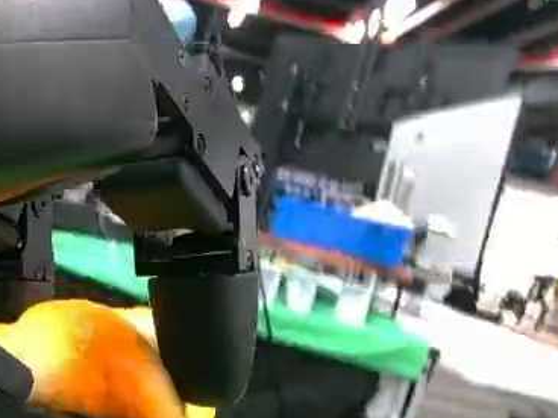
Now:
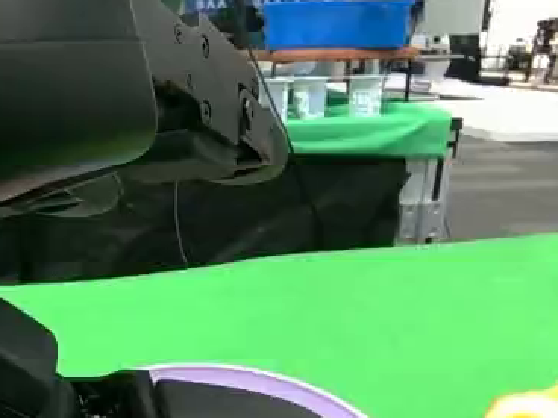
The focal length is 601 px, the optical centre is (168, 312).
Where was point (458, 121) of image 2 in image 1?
[435, 352]
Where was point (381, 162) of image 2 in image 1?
[355, 370]
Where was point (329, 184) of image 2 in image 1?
[301, 378]
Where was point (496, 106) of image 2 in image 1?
[481, 343]
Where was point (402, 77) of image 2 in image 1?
[395, 293]
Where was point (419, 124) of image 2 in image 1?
[398, 344]
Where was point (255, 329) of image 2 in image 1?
out of view
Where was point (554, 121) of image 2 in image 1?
[529, 374]
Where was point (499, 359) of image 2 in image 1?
out of view
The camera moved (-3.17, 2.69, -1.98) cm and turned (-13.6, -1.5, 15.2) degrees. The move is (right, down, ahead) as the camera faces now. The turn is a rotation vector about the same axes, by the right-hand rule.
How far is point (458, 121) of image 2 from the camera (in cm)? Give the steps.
Match in image 1: (435, 352)
Lens distortion: small
With the camera's turn undone = (435, 352) rotated by (13.6, 1.5, -15.2) degrees = (443, 132)
Disparity in x = 443 - 458 = -15 px
Pixels from centre = 443 - 168 = 275 px
Depth = (focal length × move right - pixels from centre × move ahead) / disparity = (601 × (-3.17) - 275 × (-1.98)) / (-15) = (-1905.17 - (-544.5)) / (-15) = -1360.67 / (-15) = 90.7 cm
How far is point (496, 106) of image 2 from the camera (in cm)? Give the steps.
Match in image 1: (481, 343)
Lens distortion: small
With the camera's turn undone = (481, 343) rotated by (13.6, 1.5, -15.2) degrees = (490, 110)
Disparity in x = 490 - 496 = -6 px, too small to triangulate
Depth ≈ 123.2 cm
